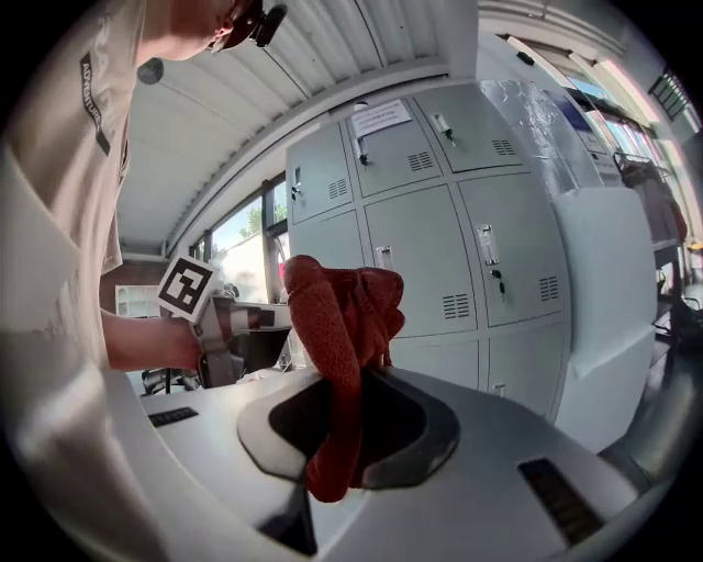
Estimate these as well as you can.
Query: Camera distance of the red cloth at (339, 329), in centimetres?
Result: About 9 centimetres
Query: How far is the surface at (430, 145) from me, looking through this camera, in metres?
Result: About 0.42 metres
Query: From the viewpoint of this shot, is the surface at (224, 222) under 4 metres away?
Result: Yes
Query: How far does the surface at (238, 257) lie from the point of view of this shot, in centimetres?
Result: About 202 centimetres
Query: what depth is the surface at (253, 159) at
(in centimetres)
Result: About 145 centimetres
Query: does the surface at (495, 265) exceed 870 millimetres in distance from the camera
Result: No
